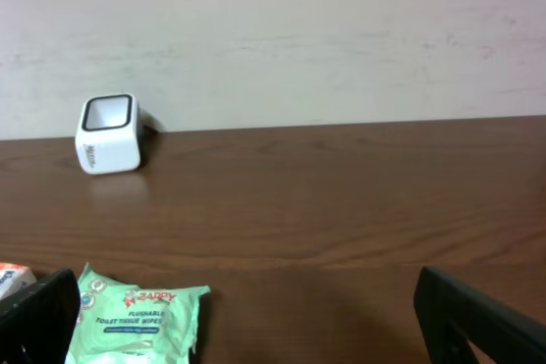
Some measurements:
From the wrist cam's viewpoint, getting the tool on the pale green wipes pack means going down.
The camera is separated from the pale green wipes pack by 24.2 cm.
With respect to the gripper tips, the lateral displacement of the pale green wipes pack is 7.9 cm to the left.
